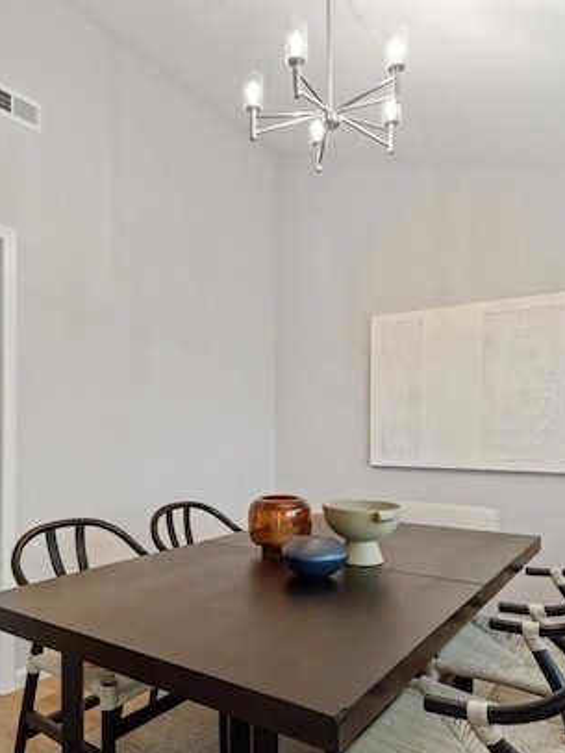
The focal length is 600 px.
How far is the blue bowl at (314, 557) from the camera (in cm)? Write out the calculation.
Edge pixels: (282, 557), (348, 557)
True size ~ 17.6 cm
Size in pixels = 348 - 282 = 66 px
Depth = focal length * true size / size in pixels = 600 * 17.6 / 66 = 160.0 cm
